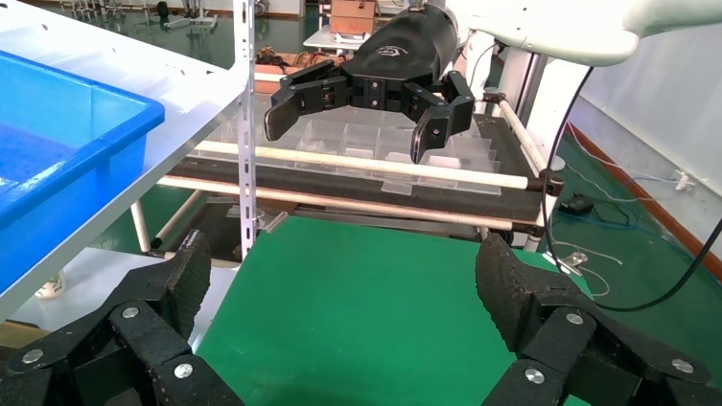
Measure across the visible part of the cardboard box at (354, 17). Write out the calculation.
Actual size ≈ 31.7 cm
Endpoints: (331, 17), (374, 17)
Size in the image = 374 - 331 = 43 px
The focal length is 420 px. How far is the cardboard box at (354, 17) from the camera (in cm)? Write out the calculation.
Distance from the camera = focal length * actual size / size in the image = 420 * 31.7 / 43 = 309.6 cm
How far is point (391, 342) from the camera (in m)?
0.609
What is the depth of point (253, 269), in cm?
71.4
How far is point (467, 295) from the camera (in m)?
0.705
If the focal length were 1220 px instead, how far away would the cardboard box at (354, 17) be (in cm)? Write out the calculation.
Distance from the camera = focal length * actual size / size in the image = 1220 * 31.7 / 43 = 899.4 cm
